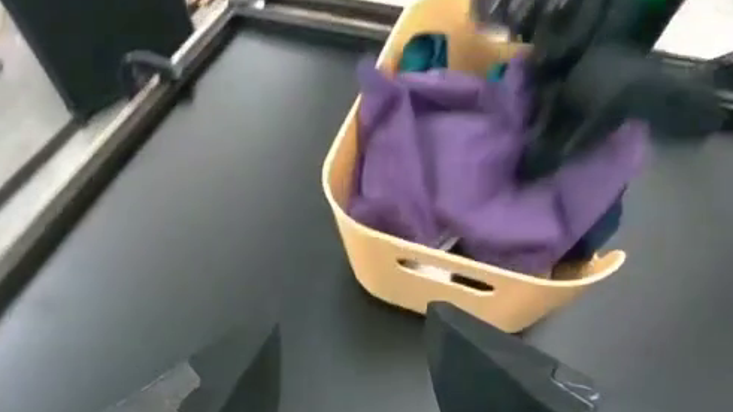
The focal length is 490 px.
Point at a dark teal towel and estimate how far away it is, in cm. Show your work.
Pixel: (426, 50)
Edge pixels: (403, 53), (447, 53)
Apparent size = 447 - 403 = 44 px
Actual size ≈ 3.8 cm
Distance = focal length · actual size / apparent size = 490 · 3.8 / 44 = 42.3 cm
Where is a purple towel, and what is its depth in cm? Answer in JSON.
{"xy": [472, 157], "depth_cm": 31.7}
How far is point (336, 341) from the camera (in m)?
0.384
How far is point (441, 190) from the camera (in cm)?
32.2
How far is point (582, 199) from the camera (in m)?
0.301
